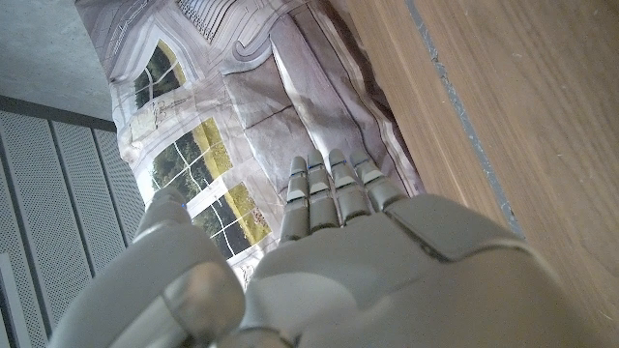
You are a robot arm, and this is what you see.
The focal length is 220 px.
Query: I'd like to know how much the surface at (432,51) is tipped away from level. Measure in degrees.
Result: Approx. 0 deg.
